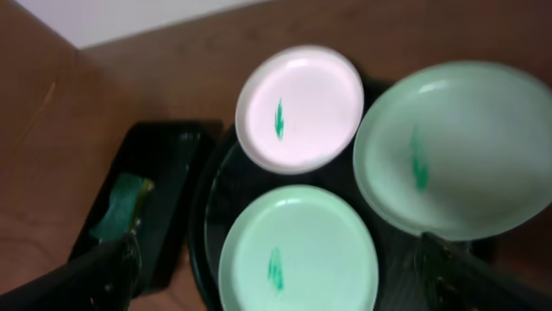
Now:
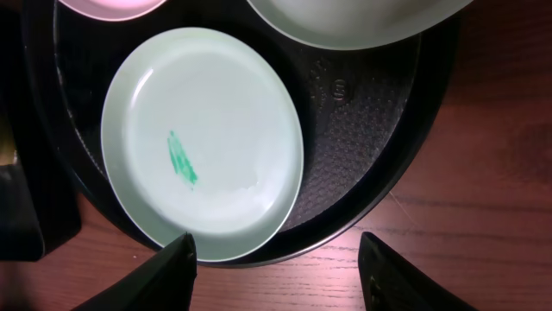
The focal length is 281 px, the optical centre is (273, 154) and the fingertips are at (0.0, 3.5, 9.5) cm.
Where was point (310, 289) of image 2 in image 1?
out of view
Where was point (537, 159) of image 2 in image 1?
out of view
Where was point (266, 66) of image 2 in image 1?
[362, 229]
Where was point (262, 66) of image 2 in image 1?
[359, 227]
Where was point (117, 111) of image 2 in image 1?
[246, 221]
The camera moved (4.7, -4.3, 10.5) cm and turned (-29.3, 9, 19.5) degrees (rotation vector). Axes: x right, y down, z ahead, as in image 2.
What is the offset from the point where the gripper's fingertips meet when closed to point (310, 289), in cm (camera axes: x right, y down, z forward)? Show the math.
Same point in image 1: out of view, so can't triangulate
Estimated depth ≈ 23.5 cm
Right of the camera ≈ 3.2 cm
Down from the camera ≈ 11.4 cm
Offset = (right, down, depth) - fingertips = (3.2, 11.4, 23.5) - (0.0, 3.5, 9.5) = (3.2, 7.9, 14.0) cm
Would closing now pinch that exact spot? no
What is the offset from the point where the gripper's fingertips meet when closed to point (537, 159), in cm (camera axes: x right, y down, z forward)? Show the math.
Same point in image 1: out of view, so can't triangulate
Estimated depth ≈ 16.8 cm
Right of the camera ≈ 16.0 cm
Down from the camera ≈ 0.3 cm
Offset = (right, down, depth) - fingertips = (16.0, 0.3, 16.8) - (0.0, 3.5, 9.5) = (16.0, -3.2, 7.3) cm
Would closing now pinch that exact spot? no
